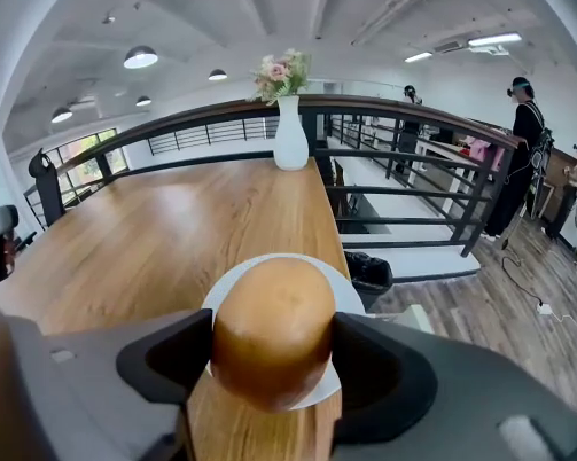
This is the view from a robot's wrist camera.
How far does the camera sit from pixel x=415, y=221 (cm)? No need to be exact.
Somewhere near 93 centimetres.

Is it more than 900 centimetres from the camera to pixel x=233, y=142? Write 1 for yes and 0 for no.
0

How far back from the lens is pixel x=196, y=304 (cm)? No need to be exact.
17 centimetres or so.

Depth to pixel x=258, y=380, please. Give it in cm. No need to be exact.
Approximately 7 centimetres.

